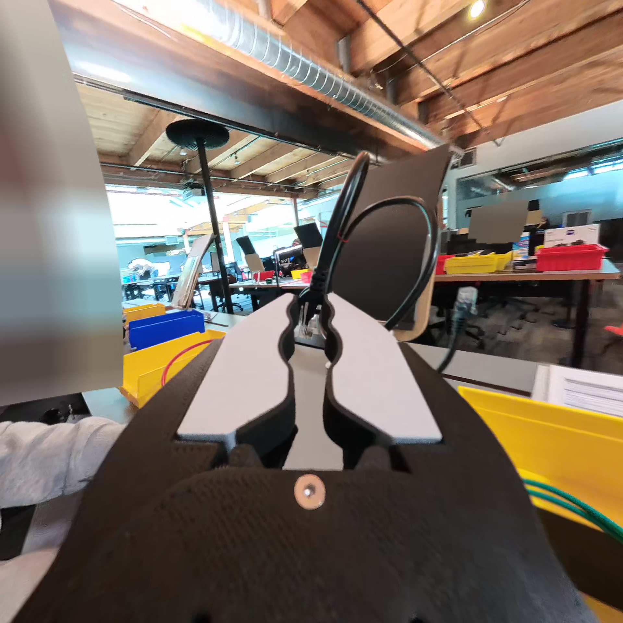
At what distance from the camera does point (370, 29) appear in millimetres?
about 2908 mm

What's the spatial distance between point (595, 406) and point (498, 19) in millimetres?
about 4681 mm

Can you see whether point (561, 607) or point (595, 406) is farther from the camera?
point (595, 406)

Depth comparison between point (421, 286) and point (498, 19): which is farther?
point (498, 19)

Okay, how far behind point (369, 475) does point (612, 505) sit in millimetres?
about 244 mm

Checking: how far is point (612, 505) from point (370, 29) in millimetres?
about 4265 mm

